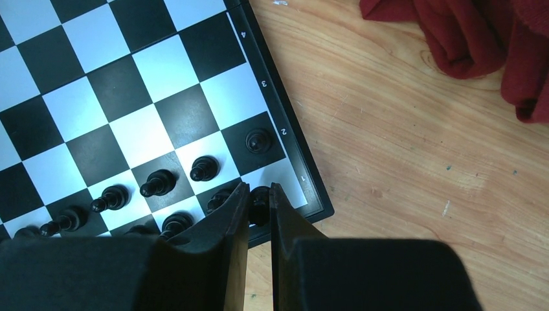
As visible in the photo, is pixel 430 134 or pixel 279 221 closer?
pixel 279 221

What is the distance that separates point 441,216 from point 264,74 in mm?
156

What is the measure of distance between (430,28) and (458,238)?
0.143 metres

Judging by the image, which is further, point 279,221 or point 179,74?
point 179,74

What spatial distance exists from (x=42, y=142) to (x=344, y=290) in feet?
0.695

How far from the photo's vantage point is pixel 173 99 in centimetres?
17.1

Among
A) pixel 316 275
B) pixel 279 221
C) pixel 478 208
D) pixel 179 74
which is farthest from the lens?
pixel 478 208

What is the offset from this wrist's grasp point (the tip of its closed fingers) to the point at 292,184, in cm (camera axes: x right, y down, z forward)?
(1.9, 0.0, 2.7)

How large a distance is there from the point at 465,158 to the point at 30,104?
285 millimetres

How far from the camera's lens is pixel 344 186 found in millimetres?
192

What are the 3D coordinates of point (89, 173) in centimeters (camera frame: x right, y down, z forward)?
(-11.7, 1.3, 17.6)

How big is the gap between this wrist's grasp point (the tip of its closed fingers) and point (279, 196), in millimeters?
31

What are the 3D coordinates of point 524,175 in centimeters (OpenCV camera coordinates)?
(17.4, 1.5, 19.0)

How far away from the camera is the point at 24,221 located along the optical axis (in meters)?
0.181

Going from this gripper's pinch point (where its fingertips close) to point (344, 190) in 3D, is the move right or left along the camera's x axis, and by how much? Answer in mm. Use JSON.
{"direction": "right", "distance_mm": 56}

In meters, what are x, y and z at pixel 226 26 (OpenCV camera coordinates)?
(-0.027, -0.076, 0.166)

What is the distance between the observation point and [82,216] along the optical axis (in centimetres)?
17.9

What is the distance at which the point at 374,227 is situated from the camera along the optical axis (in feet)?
0.641

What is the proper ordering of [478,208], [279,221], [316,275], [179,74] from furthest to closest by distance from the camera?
[478,208] → [179,74] → [279,221] → [316,275]

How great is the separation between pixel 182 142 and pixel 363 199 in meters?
0.127

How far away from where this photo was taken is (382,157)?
0.623 ft

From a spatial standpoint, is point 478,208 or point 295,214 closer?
point 295,214

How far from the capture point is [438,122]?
7.35 inches

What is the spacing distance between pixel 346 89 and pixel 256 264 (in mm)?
137

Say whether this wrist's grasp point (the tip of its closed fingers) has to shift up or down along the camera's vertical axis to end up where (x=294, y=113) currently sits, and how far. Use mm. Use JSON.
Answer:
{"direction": "up", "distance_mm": 45}

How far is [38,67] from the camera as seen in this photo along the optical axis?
16.9 centimetres

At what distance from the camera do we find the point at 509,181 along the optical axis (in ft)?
0.626
